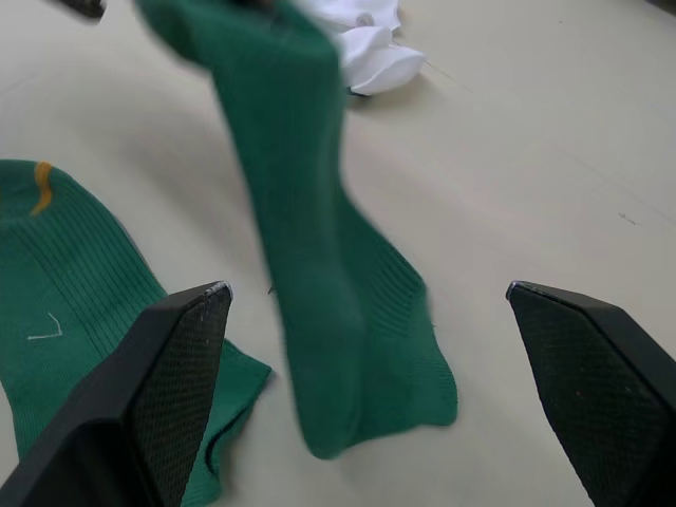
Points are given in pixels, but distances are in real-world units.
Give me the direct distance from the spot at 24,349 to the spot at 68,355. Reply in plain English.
Roughly 0.8 inches in a straight line.
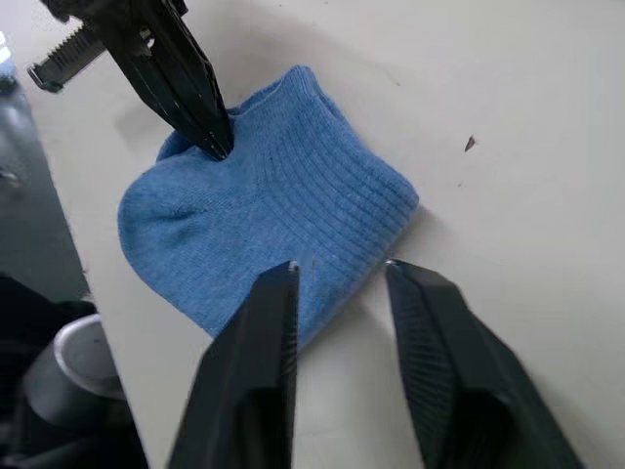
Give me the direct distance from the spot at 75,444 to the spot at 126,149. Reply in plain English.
Roughly 8.9 inches in a straight line.
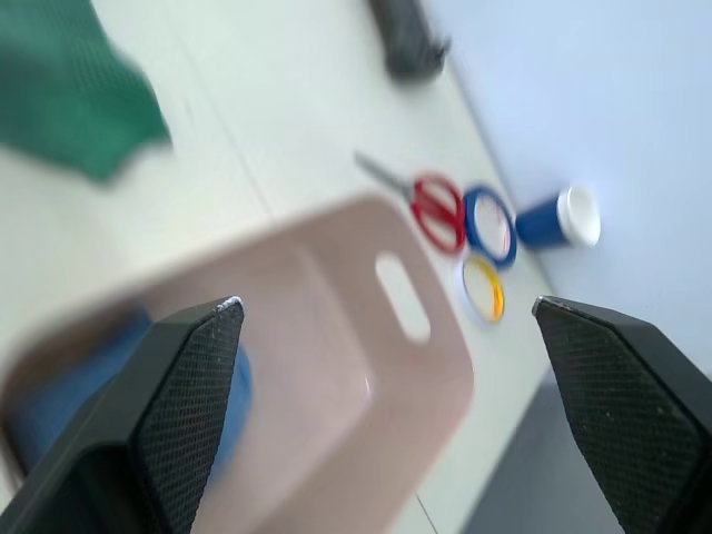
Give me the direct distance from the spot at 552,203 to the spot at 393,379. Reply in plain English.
Roughly 13.7 inches in a straight line.
